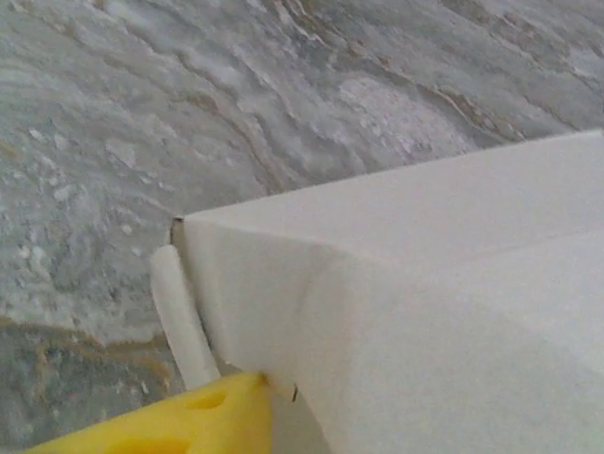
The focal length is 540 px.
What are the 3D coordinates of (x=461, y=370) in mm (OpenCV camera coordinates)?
(18, 16, 60)

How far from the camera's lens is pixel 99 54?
0.573ft

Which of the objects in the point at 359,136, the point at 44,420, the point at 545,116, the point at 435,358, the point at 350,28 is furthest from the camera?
the point at 545,116

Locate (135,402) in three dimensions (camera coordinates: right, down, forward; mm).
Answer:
(-36, 38, 123)

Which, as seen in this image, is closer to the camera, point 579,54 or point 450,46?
point 450,46

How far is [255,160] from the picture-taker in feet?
0.57

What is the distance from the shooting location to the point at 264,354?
9.2 centimetres

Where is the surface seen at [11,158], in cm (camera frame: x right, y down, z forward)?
(-7.4, -1.8, 14.5)

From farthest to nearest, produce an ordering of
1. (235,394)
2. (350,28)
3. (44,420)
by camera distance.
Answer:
(350,28)
(44,420)
(235,394)

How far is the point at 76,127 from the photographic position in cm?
15.7

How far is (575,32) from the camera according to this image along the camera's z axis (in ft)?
1.10

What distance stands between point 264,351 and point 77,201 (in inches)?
3.09

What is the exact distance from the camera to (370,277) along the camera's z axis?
0.07 metres

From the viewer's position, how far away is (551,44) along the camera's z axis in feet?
1.02

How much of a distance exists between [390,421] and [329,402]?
10 mm

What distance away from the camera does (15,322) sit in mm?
124

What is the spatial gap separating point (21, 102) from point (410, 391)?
0.14m

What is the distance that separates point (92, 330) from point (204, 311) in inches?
1.36

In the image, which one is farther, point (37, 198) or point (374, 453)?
point (37, 198)

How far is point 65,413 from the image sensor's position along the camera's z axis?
11.7 centimetres

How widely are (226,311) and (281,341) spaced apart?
0.02 m

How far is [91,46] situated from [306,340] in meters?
0.14

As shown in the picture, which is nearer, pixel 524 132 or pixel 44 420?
pixel 44 420
